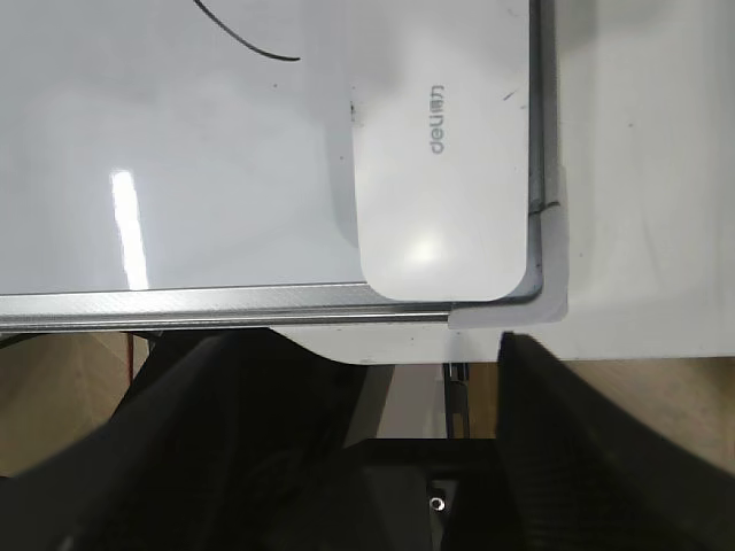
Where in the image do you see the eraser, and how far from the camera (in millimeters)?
(442, 150), 197 millimeters

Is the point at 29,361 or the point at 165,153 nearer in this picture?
the point at 165,153

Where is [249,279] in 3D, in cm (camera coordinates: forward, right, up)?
(25.3, -5.4, -1.1)

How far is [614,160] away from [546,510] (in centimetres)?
16.8

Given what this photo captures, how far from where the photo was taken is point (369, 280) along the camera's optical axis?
0.214 meters

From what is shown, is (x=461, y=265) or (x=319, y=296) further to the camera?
(x=319, y=296)

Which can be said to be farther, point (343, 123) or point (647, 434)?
point (343, 123)

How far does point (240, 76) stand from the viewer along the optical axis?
236 millimetres

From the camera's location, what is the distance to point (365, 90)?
0.198m

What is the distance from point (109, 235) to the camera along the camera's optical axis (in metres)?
0.260

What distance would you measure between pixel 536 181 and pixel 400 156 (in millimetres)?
60

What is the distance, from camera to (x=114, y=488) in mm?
68

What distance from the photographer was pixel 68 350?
3.892 feet

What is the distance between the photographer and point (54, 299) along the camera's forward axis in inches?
10.58

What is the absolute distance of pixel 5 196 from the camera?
265 millimetres

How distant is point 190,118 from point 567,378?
20.1 cm

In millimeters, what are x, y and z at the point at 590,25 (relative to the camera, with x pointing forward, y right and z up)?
(217, 84, 87)

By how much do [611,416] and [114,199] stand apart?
0.234 metres
